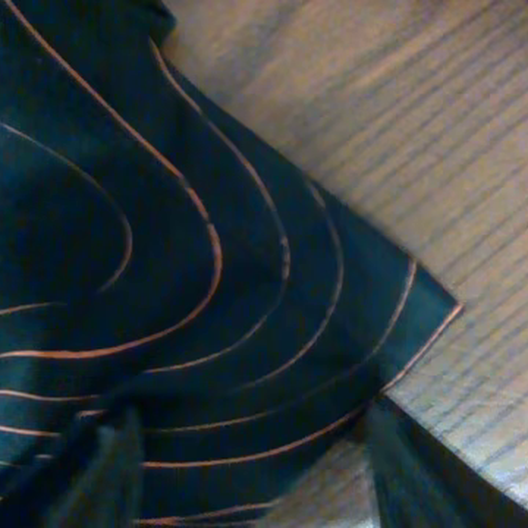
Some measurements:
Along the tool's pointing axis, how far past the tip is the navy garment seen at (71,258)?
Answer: 0.4 in
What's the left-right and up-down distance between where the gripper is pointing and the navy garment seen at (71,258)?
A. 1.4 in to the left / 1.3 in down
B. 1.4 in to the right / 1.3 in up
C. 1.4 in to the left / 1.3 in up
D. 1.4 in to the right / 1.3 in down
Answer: C
